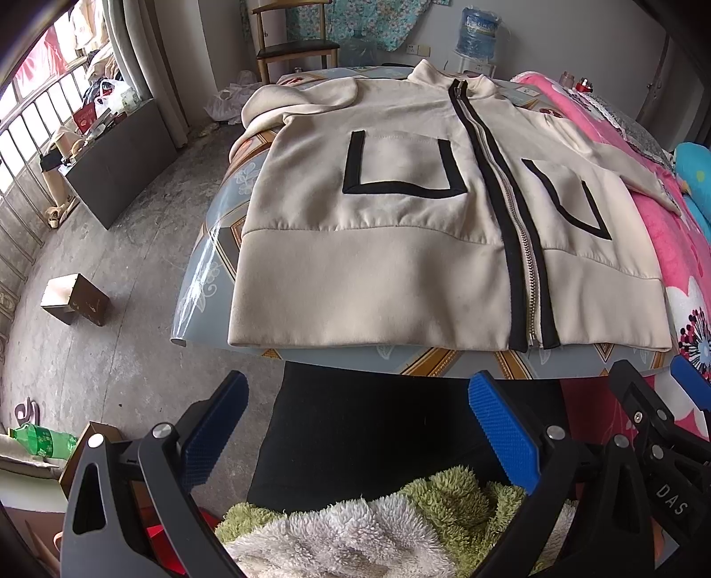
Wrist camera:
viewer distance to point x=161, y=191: 96.4 centimeters.
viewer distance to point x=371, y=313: 17.4 centimeters.
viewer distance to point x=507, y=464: 6.6 centimeters.
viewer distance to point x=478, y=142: 28.1 centimeters.
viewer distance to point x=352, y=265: 18.8 centimeters.
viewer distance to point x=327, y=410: 21.4 centimeters.
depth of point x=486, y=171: 24.5 centimeters.
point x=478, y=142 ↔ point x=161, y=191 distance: 129.5 centimeters.
